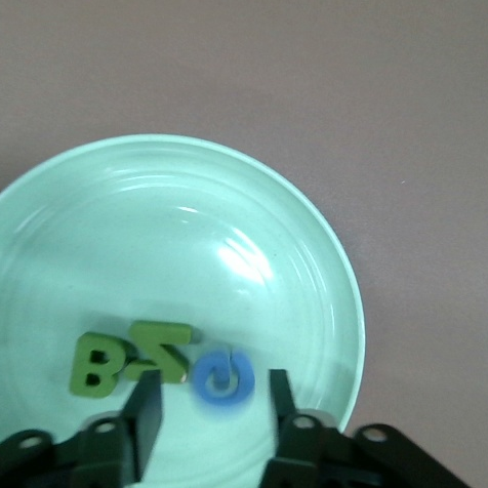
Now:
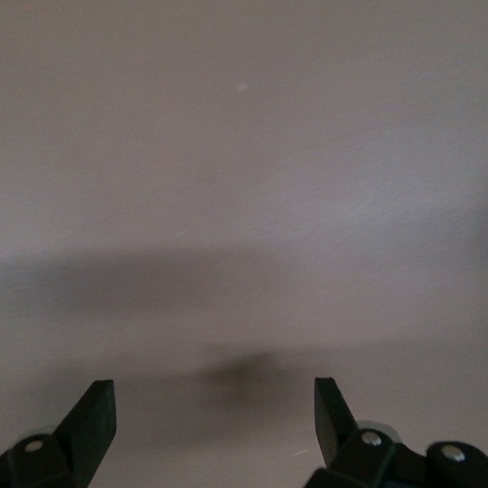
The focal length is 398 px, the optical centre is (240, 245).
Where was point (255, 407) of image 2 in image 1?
out of view
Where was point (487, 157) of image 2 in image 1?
out of view
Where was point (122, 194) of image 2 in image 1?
out of view
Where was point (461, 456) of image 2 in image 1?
on the gripper
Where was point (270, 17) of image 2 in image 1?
out of view
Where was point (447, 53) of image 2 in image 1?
out of view
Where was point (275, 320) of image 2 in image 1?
out of view
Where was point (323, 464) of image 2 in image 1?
on the gripper
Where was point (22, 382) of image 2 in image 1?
out of view
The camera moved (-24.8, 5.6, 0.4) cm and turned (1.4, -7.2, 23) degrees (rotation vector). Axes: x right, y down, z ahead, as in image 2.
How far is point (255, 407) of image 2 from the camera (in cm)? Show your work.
Same point in image 1: out of view, so can't triangulate
Estimated depth ≈ 20.2 cm
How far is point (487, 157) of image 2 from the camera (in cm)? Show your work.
Same point in image 1: out of view, so can't triangulate
Estimated depth ≈ 20.1 cm
